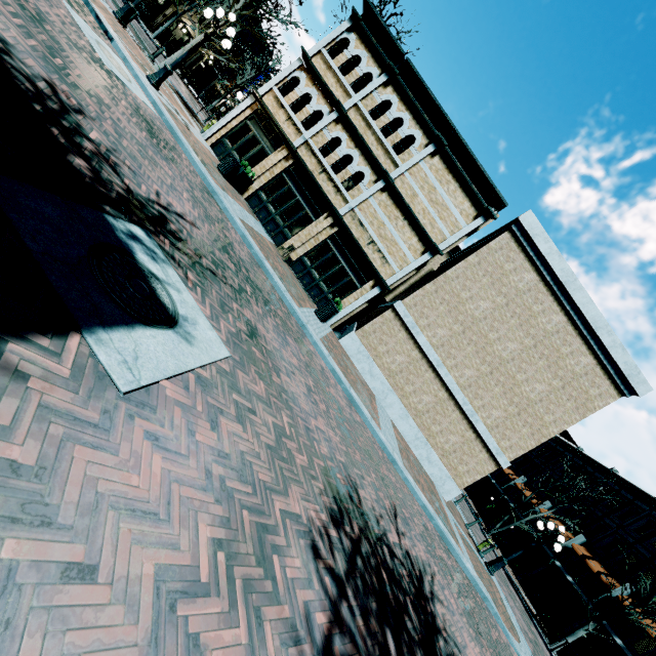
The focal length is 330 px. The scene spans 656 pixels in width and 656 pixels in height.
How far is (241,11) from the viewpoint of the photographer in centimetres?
1514

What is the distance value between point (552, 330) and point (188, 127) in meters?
18.1

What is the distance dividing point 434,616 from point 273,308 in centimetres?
682

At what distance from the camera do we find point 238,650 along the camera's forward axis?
2.03 metres

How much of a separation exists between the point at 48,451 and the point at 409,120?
17674 millimetres

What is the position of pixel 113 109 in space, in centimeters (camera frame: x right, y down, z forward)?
(-418, -426, 638)

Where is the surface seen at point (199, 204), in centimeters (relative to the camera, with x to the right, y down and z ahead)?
(-312, -300, 796)

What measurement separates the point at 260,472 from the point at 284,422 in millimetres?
1293

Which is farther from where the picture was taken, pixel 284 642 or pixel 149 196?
pixel 149 196

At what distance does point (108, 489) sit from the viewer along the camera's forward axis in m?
1.91

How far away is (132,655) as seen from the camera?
1.55 m

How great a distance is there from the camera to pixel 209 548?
229 centimetres

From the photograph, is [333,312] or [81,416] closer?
[81,416]

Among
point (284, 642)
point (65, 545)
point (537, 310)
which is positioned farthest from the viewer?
point (537, 310)

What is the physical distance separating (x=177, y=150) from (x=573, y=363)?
17.9 m

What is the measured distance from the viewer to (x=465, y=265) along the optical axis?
15297 mm

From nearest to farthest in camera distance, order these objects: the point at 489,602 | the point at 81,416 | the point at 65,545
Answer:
1. the point at 65,545
2. the point at 81,416
3. the point at 489,602

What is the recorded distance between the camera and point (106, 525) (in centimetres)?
179

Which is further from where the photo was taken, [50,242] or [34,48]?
[34,48]

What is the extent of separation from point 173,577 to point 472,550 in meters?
15.4

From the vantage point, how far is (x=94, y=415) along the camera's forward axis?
2.12 meters

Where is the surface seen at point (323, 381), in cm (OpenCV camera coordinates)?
(-12, 138, 844)

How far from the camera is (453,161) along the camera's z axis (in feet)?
48.9
